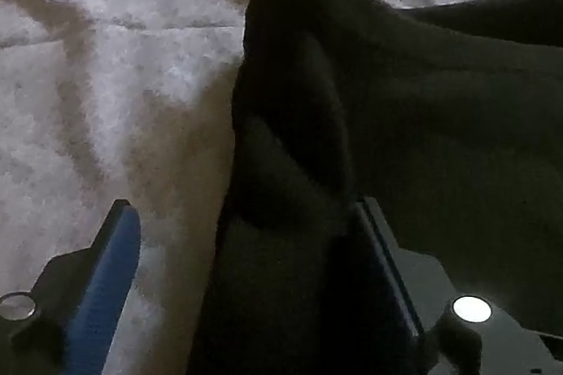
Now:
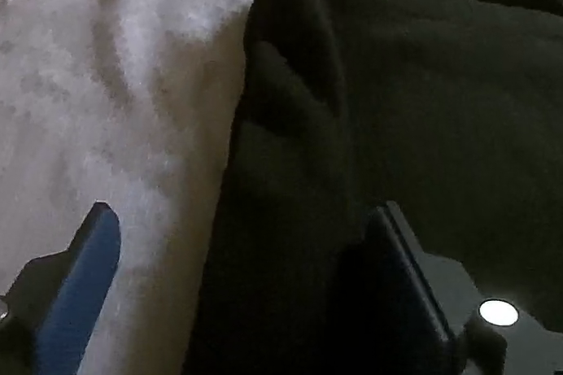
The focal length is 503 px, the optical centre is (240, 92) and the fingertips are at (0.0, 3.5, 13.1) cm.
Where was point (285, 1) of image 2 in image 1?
[282, 48]
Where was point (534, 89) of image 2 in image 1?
out of view
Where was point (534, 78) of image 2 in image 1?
out of view
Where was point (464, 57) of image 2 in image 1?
[492, 115]
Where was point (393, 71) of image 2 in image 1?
[408, 139]
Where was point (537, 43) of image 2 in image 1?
out of view
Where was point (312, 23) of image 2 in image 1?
[313, 78]
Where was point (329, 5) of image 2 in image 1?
[331, 59]
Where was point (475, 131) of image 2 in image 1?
[507, 210]
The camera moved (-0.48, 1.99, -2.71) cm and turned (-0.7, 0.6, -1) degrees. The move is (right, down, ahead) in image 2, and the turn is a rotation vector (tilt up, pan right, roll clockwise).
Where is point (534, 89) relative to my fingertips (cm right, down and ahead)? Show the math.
Match in image 1: out of view, so can't triangulate
Depth ≈ 16.4 cm
Right of the camera ≈ 10.9 cm
Down from the camera ≈ -0.1 cm
From the fingertips = (right, down, depth) − fingertips = (10.9, -0.1, 16.4) − (0.0, 3.5, 13.1) = (10.9, -3.6, 3.3) cm
Between the fingers? no
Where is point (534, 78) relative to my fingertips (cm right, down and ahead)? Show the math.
Match in image 1: out of view, so can't triangulate
Depth ≈ 16.8 cm
Right of the camera ≈ 11.2 cm
Down from the camera ≈ -0.5 cm
From the fingertips = (right, down, depth) − fingertips = (11.2, -0.5, 16.8) − (0.0, 3.5, 13.1) = (11.2, -4.0, 3.7) cm
Between the fingers? no
